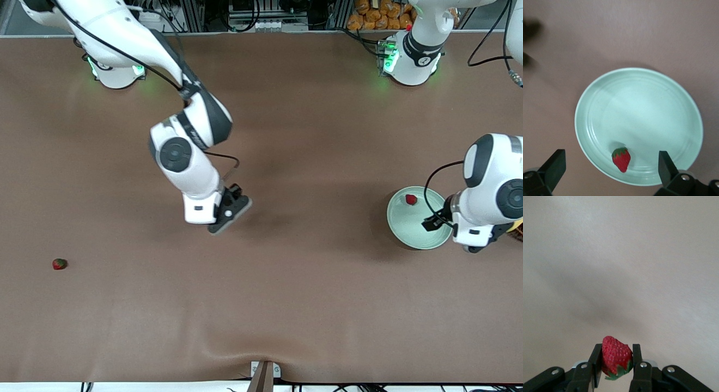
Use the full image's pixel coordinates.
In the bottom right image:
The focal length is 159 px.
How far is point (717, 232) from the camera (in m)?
0.227
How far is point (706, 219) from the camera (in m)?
0.229
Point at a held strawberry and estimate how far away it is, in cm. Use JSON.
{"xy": [614, 357], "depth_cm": 12.8}
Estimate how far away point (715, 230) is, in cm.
22.8
